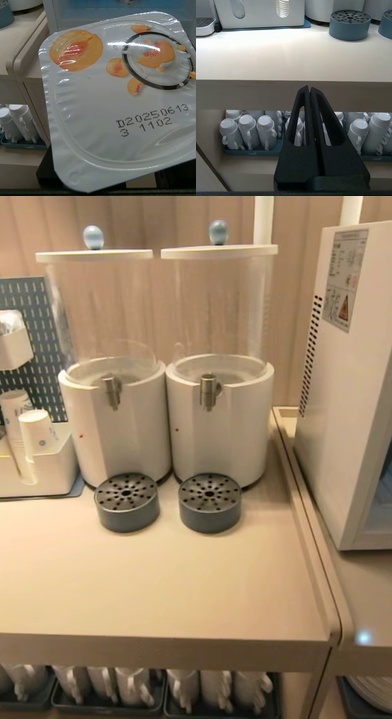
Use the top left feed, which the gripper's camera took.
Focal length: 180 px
(1) Can you tell me whether the spot at pixel 24,103 or the spot at pixel 19,159 is closer to the camera? Tell me briefly.
Solution: I'd say the spot at pixel 24,103.
(2) Work out how far the spot at pixel 39,97 is from the spot at pixel 9,154. [cm] Tell me briefly.
Solution: About 52 cm apart.
(3) Check whether the distance from the camera to the spot at pixel 63,18 exceeds 50 cm. Yes or no?
Solution: No
(4) Depth reading at the spot at pixel 108,8? [cm] Tell me briefly.
Solution: Approximately 47 cm.
(5) In this picture, how far from the camera is the spot at pixel 39,97? [cm] Tell me briefly.
Solution: The camera is 42 cm from the spot at pixel 39,97.
(6) How long would a straight line from the spot at pixel 19,159 to the spot at pixel 0,94 be? [cm] Tell me briefly.
Solution: They're about 46 cm apart.
(7) Give me the range from the camera to the spot at pixel 9,154. [cm] Tell me briefly.
Solution: It's 80 cm away.
(8) Tell me the distance between the spot at pixel 24,103 and the spot at pixel 108,8. [cm] Tell me briefly.
Solution: Approximately 33 cm.
